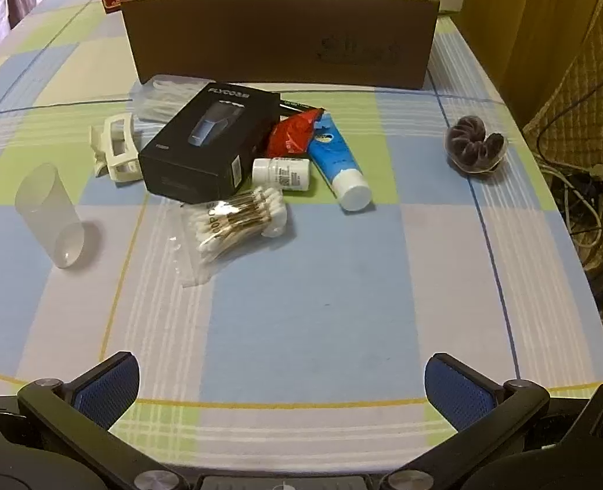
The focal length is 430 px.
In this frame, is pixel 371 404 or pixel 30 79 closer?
pixel 371 404

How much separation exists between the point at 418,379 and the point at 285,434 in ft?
0.32

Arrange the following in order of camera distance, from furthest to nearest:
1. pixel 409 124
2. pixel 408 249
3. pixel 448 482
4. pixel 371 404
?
pixel 409 124, pixel 408 249, pixel 371 404, pixel 448 482

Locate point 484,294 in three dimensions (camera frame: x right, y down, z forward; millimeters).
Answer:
(144, 38, 317)

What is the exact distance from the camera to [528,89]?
37.67 inches

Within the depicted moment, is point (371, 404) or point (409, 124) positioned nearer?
point (371, 404)

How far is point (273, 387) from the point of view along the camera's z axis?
0.28 m

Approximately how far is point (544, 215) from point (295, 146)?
0.795 feet

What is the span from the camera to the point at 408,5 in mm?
384

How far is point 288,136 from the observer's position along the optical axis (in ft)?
1.23

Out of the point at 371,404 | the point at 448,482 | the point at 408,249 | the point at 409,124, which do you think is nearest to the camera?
the point at 448,482

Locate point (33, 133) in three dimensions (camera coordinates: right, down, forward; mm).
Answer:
(-315, -134, 431)

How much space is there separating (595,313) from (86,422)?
0.38 meters

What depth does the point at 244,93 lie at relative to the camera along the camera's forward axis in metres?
0.39

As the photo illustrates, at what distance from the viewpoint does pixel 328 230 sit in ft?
1.15

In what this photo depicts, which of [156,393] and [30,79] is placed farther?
[30,79]

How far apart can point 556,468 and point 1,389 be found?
1.141ft

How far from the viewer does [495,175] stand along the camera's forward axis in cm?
39.3

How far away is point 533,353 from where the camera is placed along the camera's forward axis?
11.32 inches

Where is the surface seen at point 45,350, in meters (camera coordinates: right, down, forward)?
(-0.194, 0.080, 0.281)

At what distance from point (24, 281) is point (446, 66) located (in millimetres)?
534

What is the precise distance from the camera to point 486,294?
1.042 ft

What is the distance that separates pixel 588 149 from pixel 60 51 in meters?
1.04
